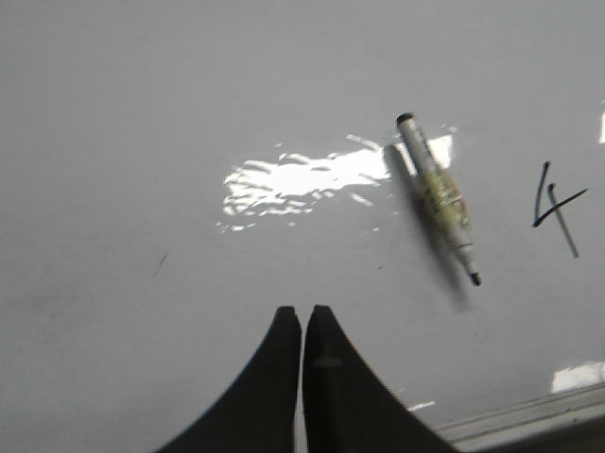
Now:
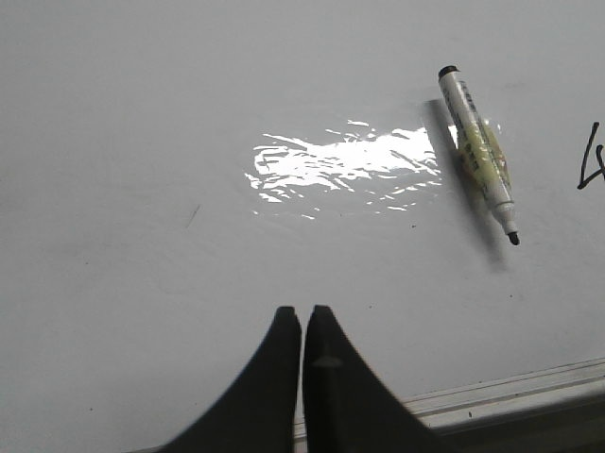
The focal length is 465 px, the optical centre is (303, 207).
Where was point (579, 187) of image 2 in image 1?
[533, 225]
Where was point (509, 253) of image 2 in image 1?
[472, 292]
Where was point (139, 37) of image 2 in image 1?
[104, 85]
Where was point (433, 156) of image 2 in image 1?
[395, 198]
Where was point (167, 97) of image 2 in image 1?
[133, 145]
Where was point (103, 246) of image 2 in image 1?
[66, 300]
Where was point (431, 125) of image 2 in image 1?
[392, 168]
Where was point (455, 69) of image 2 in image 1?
[411, 116]
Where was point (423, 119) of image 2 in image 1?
[384, 162]
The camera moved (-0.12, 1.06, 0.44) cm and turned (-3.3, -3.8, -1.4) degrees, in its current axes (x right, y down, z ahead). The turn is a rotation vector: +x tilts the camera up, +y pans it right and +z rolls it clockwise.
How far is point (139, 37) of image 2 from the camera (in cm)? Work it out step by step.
In image 1: (104, 85)
Lens distortion: small
With the camera's turn undone = (104, 85) rotated by (3.3, 3.8, 1.4) degrees = (140, 55)
Disparity in y = 55 − 37 = 18 px
Pixels from centre = 55 − 207 = -152 px
Depth = (focal length × move down − pixels from centre × move ahead) ÷ disparity = (465 × 1.06 − (-152) × 0.44) ÷ 18 = (492.9 − (-66.88)) ÷ 18 = 559.78 ÷ 18 = 31.1 cm
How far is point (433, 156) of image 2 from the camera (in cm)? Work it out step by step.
In image 1: (395, 198)
Lens distortion: small
With the camera's turn undone = (395, 198) rotated by (3.3, 3.8, 1.4) degrees = (428, 173)
Disparity in y = 173 − 156 = 17 px
Pixels from centre = 173 − 207 = -34 px
Depth = (focal length × move down − pixels from centre × move ahead) ÷ disparity = (465 × 1.06 − (-34) × 0.44) ÷ 17 = (492.9 − (-14.96)) ÷ 17 = 507.86 ÷ 17 = 29.9 cm
